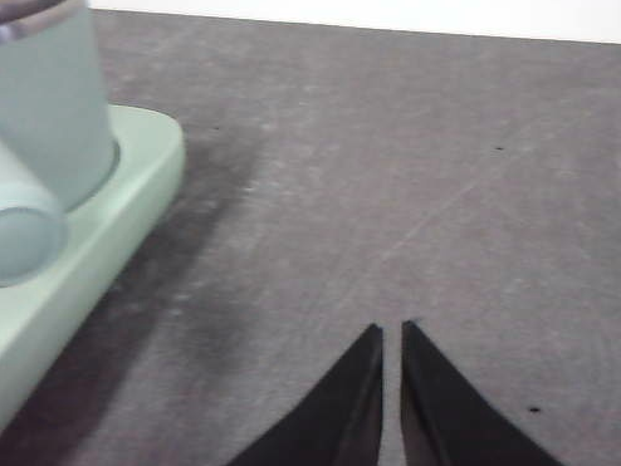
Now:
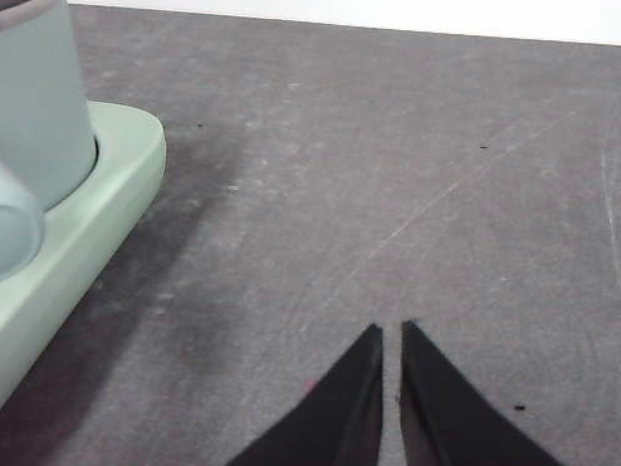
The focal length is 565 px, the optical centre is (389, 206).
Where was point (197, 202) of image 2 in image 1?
[215, 204]
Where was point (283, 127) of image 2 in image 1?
[298, 129]
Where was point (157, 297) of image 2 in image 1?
[174, 298]
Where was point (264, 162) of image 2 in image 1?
[280, 164]
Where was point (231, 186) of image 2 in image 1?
[248, 188]
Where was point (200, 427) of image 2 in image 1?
[216, 426]
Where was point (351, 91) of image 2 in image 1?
[366, 92]
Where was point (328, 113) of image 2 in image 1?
[343, 115]
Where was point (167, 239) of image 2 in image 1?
[185, 240]
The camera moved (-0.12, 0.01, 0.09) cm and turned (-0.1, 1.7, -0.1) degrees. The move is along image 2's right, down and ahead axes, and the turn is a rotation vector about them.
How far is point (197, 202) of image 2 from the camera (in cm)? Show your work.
Match in image 1: (215, 204)
Lens distortion: small
Corrected for the turn = (215, 204) rotated by (0.1, -1.7, 0.1) degrees = (196, 203)
Parallax in x = 196 - 197 = -1 px, too small to triangulate
Estimated depth ≈ 36.2 cm
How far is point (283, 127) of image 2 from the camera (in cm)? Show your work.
Match in image 1: (298, 129)
Lens distortion: small
Corrected for the turn = (298, 129) rotated by (0.1, -1.7, 0.1) degrees = (281, 127)
Parallax in x = 281 - 283 = -2 px, too small to triangulate
Estimated depth ≈ 45.7 cm
